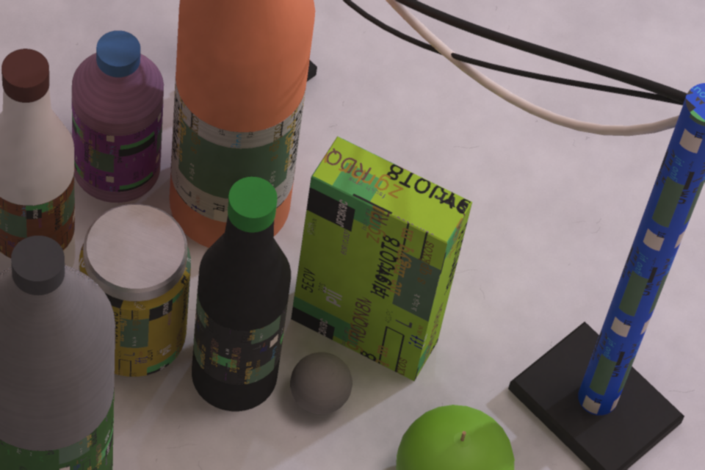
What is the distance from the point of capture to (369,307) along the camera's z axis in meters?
1.675

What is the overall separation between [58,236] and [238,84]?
188 millimetres

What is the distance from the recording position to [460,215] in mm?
1576

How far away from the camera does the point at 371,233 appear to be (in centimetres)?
160.0

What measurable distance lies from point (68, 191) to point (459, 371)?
30.4 cm

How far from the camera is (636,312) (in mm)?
1584

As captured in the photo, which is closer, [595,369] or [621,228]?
[595,369]

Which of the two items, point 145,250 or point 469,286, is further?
point 469,286

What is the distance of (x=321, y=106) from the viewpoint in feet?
6.032

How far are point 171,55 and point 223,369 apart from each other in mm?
304

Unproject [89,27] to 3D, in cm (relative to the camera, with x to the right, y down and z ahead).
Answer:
(-19.8, -15.6, 185.7)

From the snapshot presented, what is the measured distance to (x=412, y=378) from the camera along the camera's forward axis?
172.3 cm

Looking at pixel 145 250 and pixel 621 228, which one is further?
pixel 621 228

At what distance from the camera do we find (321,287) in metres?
1.686

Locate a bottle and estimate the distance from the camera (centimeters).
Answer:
(54, 363), 142.8 centimeters

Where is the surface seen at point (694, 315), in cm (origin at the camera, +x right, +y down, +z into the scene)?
(24.6, 5.8, 177.4)

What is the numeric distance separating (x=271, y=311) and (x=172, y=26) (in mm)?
351

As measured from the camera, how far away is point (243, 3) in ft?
5.074
